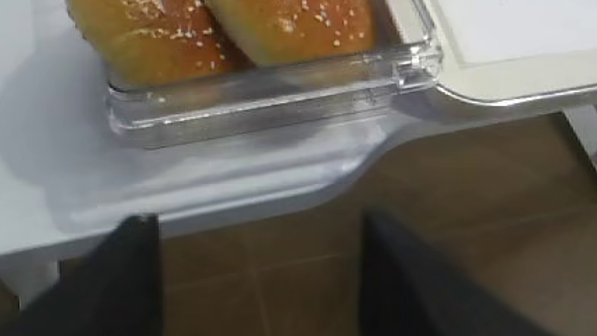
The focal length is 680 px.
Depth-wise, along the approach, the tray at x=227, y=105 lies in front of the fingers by 143 millimetres.
